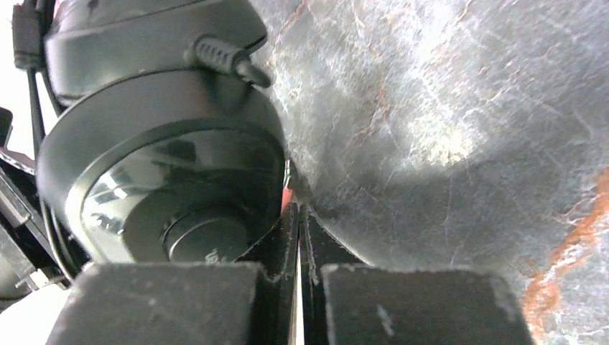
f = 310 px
Quick one: pixel [303, 176] or pixel [80, 157], which is farther out from the camera? Reply in plain English.
Answer:
My answer is pixel [303, 176].
Note to self: check how much farther pixel [302, 210] is from the camera than pixel [513, 43]. I need it in mm. Reply in plain English.
Answer:
About 52 millimetres further away.
Estimate how far from the lens pixel [513, 44] is. I need it in mm. Reply in plain English.
Answer:
About 81 millimetres from the camera.
Please report the distance between the lens and pixel [595, 226]. I need it in mm. Reply in plain English.
Answer:
Pixel [595, 226] sits about 77 millimetres away.
Guess how far pixel [98, 233] is from the lens. I need it in mm. Reply in plain English.
Answer:
Its depth is about 84 millimetres.
